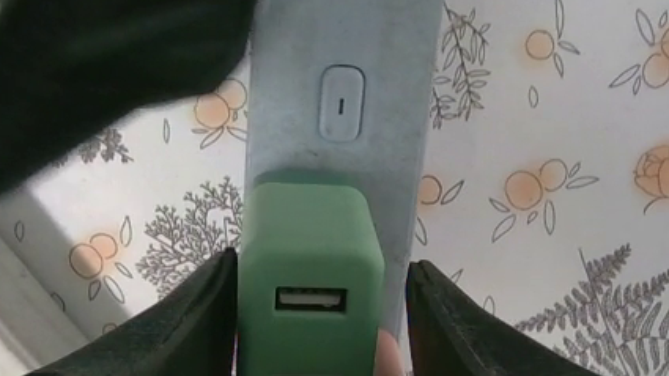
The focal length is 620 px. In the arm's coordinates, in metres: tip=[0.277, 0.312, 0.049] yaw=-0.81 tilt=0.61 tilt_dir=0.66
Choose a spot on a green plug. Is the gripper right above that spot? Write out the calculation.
Green plug: at (309, 305)
Going straight down, the gripper lands at: (324, 270)
Error right in the picture: about -0.004 m
Error up in the picture: about 0.007 m (measured parallel to the ground, though from here the point appears below the landing spot)
Picture right, in the arm's axes = (cos(yaw), sin(yaw)) = (cos(-0.81), sin(-0.81)) = (0.689, -0.724)
Picture up, in the arm's axes = (-sin(yaw), cos(yaw)) = (0.724, 0.689)
Move = error right * picture right + error up * picture up = -0.004 * (0.689, -0.724) + 0.007 * (0.724, 0.689) = (0.002, 0.008) m
Target = tip + move = (0.277, 0.312) + (0.002, 0.008) = (0.279, 0.320) m
Length of the move = sqrt(0.002^2 + 0.008^2) = 0.008 m
Lined up (within 0.02 m)? 0.008 < 0.02, so yes
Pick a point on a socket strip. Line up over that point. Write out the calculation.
Socket strip: at (345, 21)
Going straight down, the gripper lands at: (324, 270)
Error right in the picture: about 0.005 m
Error up in the picture: about 0.057 m
Picture right, in the arm's axes = (cos(yaw), sin(yaw)) = (cos(-0.81), sin(-0.81)) = (0.689, -0.724)
Picture up, in the arm's axes = (-sin(yaw), cos(yaw)) = (0.724, 0.689)
Move = error right * picture right + error up * picture up = 0.005 * (0.689, -0.724) + 0.057 * (0.724, 0.689) = (0.045, 0.036) m
Target = tip + move = (0.277, 0.312) + (0.045, 0.036) = (0.322, 0.348) m
Length of the move = sqrt(0.045^2 + 0.036^2) = 0.058 m
Lined up before moving (within 0.02 m)? 0.058 >= 0.02, so no
